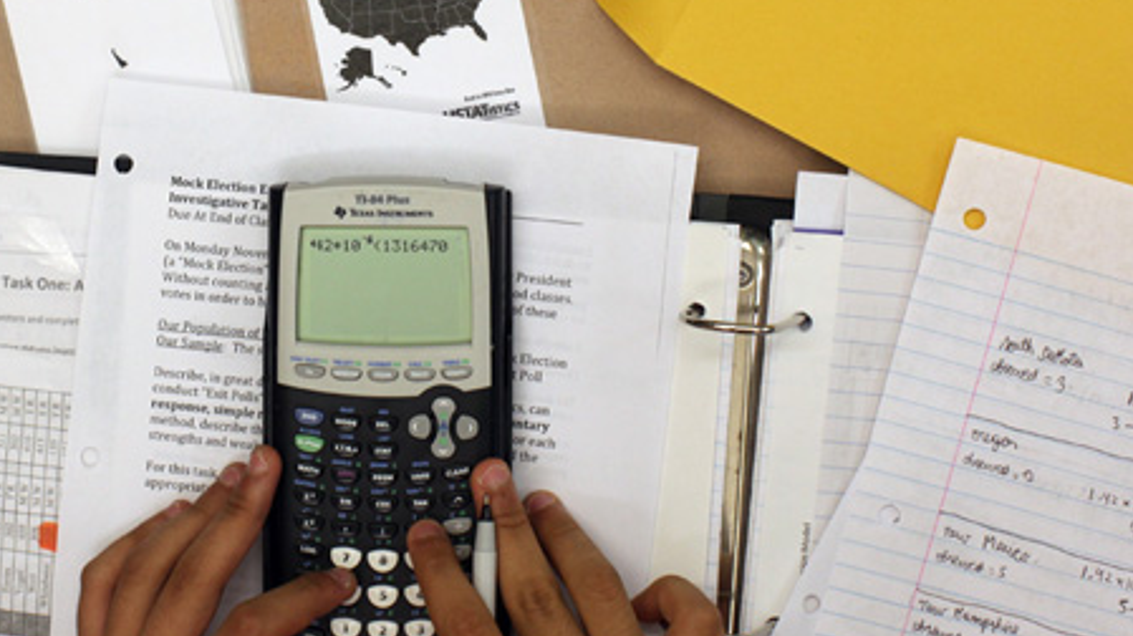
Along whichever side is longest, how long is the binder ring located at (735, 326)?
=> close to 1.9 in
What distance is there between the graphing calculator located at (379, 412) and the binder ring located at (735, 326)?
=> ~5.2 in
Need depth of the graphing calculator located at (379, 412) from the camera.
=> 23.2 in, roughly.
